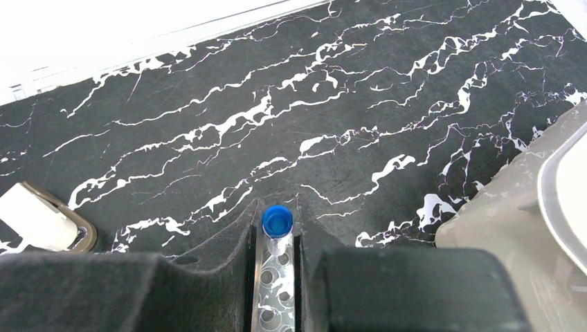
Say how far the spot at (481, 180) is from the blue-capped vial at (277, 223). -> 10.3 inches
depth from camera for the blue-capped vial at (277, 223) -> 4.9 inches
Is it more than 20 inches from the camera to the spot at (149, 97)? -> no
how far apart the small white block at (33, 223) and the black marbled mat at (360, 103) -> 11.2 inches
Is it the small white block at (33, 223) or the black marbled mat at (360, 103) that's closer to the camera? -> the small white block
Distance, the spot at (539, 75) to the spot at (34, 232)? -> 20.6 inches
